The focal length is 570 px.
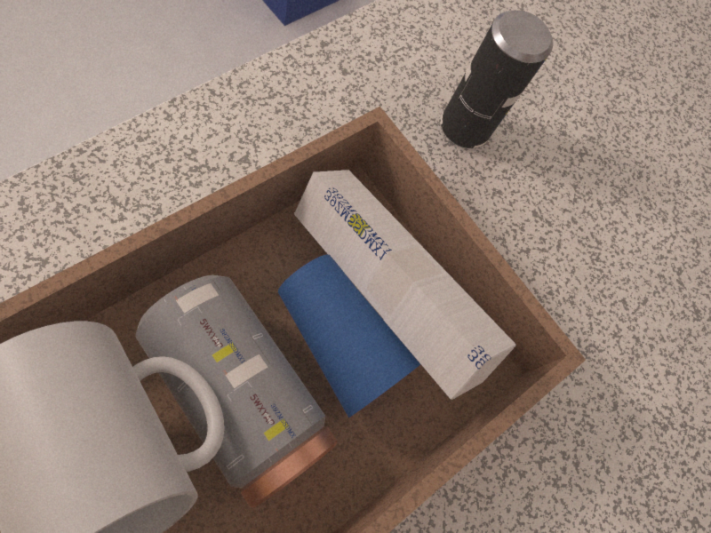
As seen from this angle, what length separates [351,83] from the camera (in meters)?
0.573

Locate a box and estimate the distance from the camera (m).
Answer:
(403, 282), 0.397 m

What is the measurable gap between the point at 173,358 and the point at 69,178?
0.216 metres

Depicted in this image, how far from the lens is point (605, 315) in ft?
1.747

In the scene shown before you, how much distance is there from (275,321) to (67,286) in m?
0.158

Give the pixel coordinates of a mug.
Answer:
(91, 436)

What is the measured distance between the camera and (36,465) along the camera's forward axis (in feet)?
0.895

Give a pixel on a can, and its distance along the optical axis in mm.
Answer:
(496, 77), 474 mm

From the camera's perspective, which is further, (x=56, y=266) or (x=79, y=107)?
(x=79, y=107)

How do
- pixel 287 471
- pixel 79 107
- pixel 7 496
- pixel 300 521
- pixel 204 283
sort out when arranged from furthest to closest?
pixel 79 107
pixel 300 521
pixel 204 283
pixel 287 471
pixel 7 496

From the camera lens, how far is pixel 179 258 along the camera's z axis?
0.453 m

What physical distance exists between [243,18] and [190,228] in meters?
1.524

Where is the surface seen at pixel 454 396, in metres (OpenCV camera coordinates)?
(0.067, 0.088, 0.383)

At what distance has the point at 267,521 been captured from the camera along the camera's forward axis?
16.22 inches

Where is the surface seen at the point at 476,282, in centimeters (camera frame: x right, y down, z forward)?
(10.1, 1.3, 47.5)

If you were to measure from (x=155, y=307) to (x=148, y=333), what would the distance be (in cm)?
1.8

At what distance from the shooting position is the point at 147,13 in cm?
167.6

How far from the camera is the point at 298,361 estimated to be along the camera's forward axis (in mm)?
458

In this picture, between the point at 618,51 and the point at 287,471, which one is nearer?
the point at 287,471

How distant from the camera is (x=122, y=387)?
1.028 feet

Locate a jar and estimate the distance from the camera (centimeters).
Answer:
(241, 383), 36.6 centimeters
